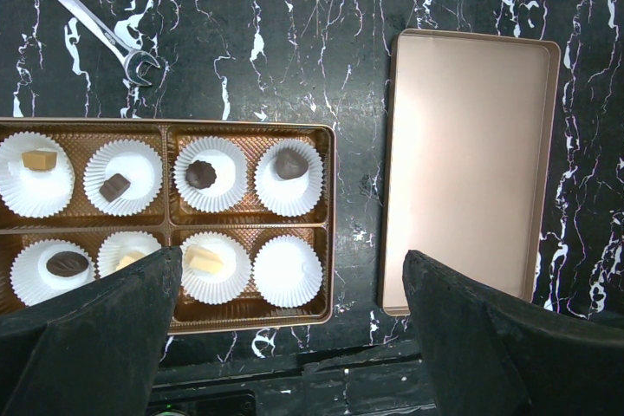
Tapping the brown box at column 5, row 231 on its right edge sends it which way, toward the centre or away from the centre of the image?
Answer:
away from the centre
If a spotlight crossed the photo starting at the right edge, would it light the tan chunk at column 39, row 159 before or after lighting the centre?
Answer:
after
